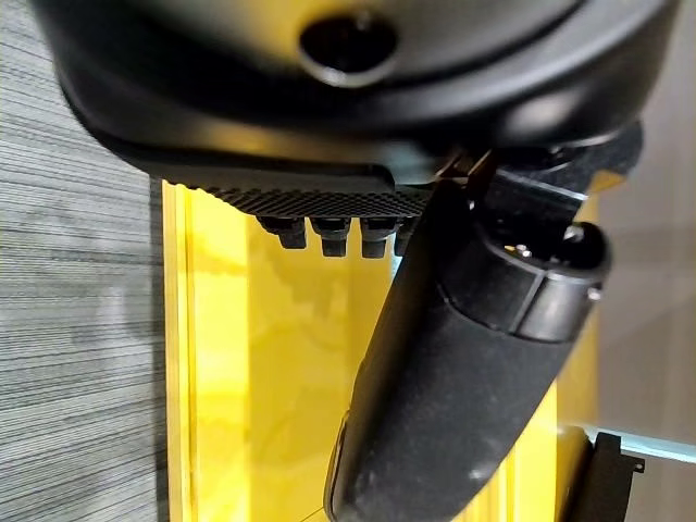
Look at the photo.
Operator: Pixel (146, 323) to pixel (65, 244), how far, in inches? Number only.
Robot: 6
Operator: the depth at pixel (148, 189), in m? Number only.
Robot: 0.56
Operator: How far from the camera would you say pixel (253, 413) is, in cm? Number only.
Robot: 50
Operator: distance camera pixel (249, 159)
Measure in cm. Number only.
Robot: 6
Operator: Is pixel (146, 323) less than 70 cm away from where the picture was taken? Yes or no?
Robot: Yes
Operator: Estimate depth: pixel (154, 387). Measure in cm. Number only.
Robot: 57
